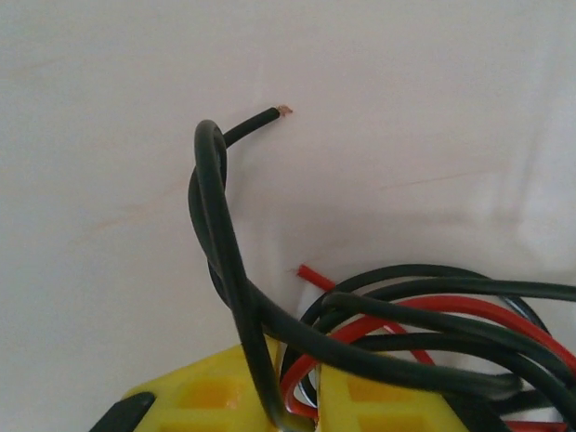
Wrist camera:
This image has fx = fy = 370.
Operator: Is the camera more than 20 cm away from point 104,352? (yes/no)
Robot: No
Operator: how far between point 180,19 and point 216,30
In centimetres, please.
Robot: Looks like 1.1 cm.
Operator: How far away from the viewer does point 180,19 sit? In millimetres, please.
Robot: It's roughly 101 mm from the lens.
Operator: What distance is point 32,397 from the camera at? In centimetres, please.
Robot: The camera is 10.3 cm from point 32,397.
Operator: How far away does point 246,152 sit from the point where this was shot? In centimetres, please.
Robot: Point 246,152 sits about 9.9 cm away.
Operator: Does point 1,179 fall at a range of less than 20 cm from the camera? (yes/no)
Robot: Yes
